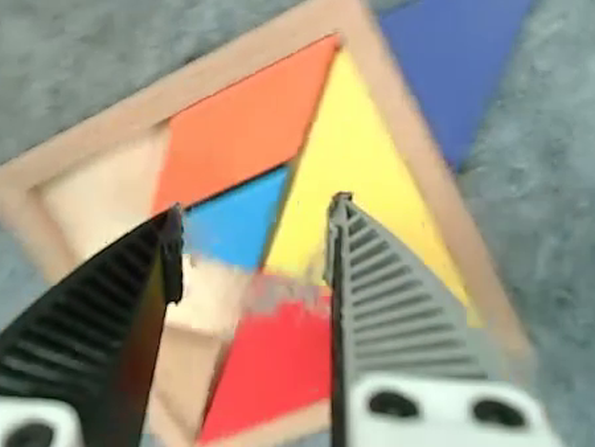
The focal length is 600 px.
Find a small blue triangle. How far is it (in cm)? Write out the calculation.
Pixel: (229, 226)
Edges: (207, 200), (274, 219)
Apparent span = sqrt((274 - 207)**2 + (219 - 200)**2) = 70 px
True span ~ 2.0 cm
Distance from the camera = focal length * true span / apparent span = 600 * 2.0 / 70 = 17.1 cm
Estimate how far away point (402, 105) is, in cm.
15.7
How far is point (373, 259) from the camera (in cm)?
10.6
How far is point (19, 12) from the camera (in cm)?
16.9
